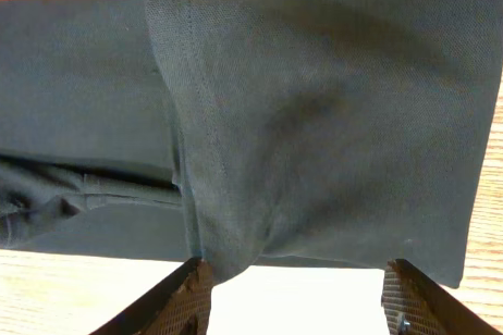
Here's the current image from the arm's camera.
Seen from the wrist camera, the dark fabric at <283, 96> is offset from the fingertips by 0.7 cm left.
In the wrist camera image, the vertical offset of the dark fabric at <283, 96> from the gripper's pointing line is 1.8 cm up.
The dark fabric at <283, 96> appears at a camera distance of 18.9 cm.
